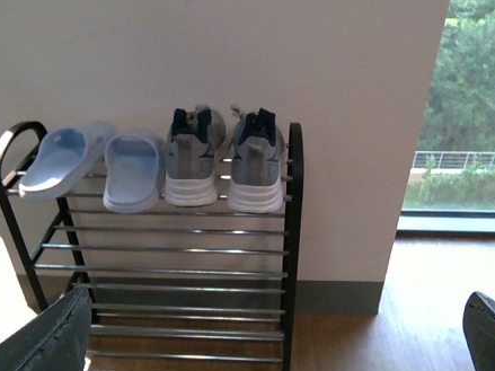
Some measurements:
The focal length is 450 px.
If the shelved sneaker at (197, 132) is nudged a bit to the right in the camera view, does the horizontal gap between it and the slipper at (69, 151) shrink?
=> No
If the shelved sneaker tows the slipper behind it, which way is the pair heading in the image, right or left?
=> Right
